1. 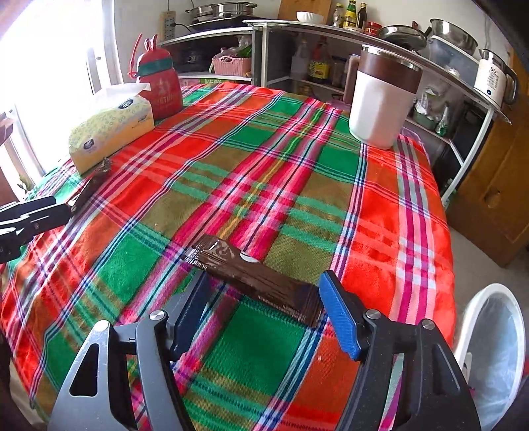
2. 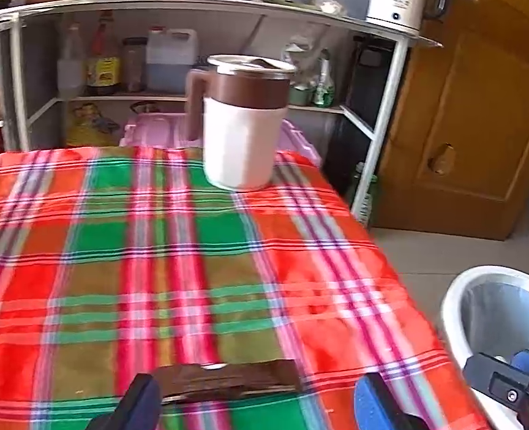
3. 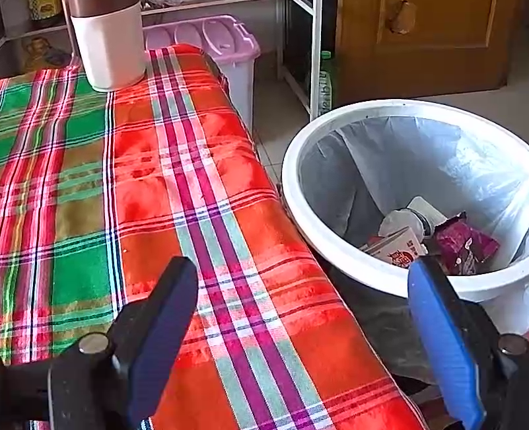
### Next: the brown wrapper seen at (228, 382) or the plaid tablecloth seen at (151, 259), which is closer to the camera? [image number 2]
The brown wrapper.

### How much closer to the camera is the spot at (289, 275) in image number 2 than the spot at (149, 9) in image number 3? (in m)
0.820 metres.

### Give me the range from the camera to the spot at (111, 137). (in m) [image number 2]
1.210 metres.

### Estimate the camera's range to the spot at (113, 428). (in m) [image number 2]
0.075 metres.

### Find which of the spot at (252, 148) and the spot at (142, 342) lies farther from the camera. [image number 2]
The spot at (252, 148).

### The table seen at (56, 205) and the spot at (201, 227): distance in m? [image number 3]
0.125 metres.

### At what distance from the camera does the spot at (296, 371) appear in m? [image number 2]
0.216 metres.

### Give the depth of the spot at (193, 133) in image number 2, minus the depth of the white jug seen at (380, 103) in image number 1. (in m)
0.258 metres.

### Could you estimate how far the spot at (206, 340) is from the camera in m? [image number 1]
0.098 metres.

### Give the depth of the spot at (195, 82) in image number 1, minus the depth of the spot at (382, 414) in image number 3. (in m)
0.771 metres.

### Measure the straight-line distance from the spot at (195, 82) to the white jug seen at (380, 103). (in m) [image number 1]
1.165 metres.

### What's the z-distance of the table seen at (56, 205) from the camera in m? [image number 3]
0.297 metres.

